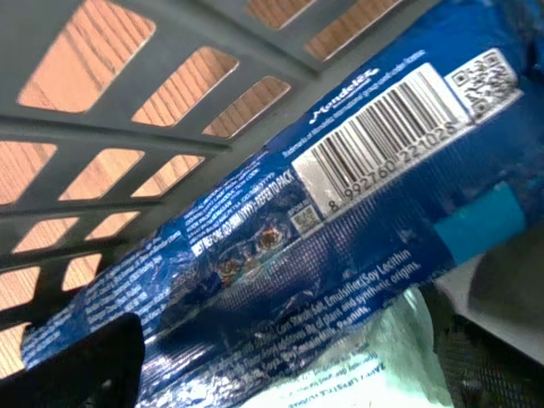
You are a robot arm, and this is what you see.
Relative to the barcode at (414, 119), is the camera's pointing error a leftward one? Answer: yes
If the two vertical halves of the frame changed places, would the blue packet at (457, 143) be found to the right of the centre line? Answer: no
